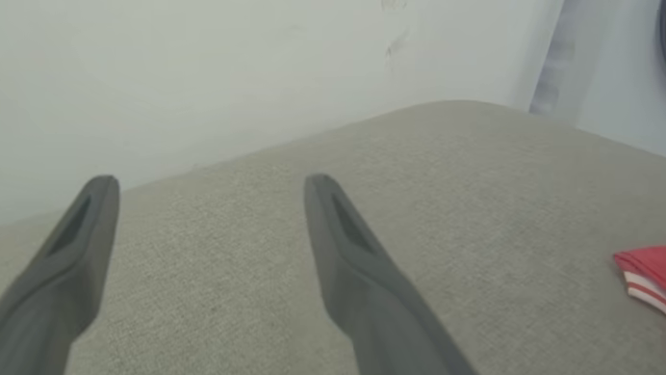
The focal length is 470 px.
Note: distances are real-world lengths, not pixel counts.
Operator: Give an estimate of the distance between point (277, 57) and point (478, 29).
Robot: That's roughly 41.9 centimeters.
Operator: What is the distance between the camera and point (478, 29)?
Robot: I'd say 85.5 centimeters.
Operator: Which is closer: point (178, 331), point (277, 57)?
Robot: Point (178, 331) is closest.
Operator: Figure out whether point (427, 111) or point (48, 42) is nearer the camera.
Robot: The closer one is point (48, 42).
